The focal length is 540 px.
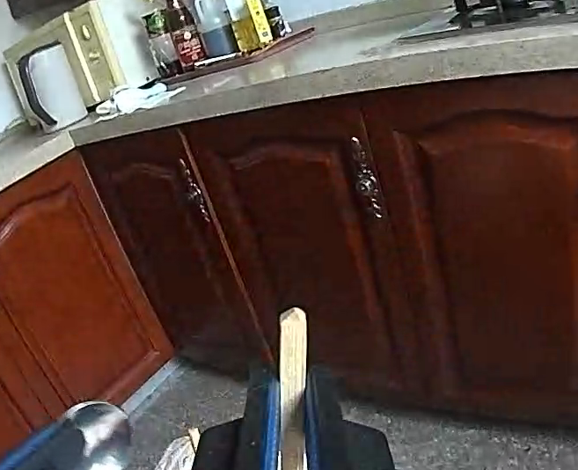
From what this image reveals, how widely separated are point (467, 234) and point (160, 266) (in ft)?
2.59

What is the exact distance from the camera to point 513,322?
2.842 feet

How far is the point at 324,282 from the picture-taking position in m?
1.06

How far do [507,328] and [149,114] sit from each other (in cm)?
80.3

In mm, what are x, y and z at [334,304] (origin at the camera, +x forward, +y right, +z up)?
(1079, 92, -139)

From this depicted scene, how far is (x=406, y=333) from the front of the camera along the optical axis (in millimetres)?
1012

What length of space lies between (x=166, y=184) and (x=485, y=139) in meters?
0.69

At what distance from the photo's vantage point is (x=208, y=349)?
143.0cm

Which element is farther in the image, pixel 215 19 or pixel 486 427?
pixel 215 19

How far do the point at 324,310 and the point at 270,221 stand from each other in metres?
0.22

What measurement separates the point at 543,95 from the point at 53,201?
3.526 ft

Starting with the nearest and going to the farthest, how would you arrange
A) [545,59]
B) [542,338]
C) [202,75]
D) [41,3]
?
[545,59]
[542,338]
[202,75]
[41,3]

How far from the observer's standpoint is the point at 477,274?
858 millimetres

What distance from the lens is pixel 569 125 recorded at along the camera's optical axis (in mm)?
651

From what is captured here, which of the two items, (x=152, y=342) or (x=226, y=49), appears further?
(x=152, y=342)

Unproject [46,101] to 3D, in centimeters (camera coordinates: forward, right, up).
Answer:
(127.3, -63.0, 34.7)

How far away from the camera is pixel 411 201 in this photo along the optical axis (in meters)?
0.86

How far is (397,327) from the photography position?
40.10 inches

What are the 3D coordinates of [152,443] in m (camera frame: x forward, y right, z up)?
(1.317, -0.358, -0.548)

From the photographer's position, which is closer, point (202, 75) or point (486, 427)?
point (486, 427)

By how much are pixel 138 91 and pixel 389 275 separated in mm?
694

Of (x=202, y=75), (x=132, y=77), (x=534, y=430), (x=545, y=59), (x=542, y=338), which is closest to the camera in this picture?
(x=545, y=59)

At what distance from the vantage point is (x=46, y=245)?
3.935ft
